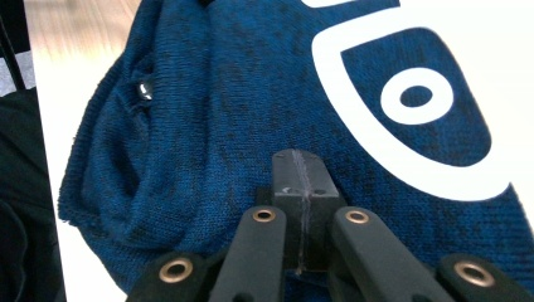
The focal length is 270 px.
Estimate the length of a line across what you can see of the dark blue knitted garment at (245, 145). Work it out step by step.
Real span ≈ 17.4 cm
Endpoints: (73, 146), (491, 144)
Apparent span = √((491 − 73)² + (146 − 144)²) = 418 px
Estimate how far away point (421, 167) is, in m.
0.103
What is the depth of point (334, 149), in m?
0.107
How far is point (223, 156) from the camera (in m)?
0.104
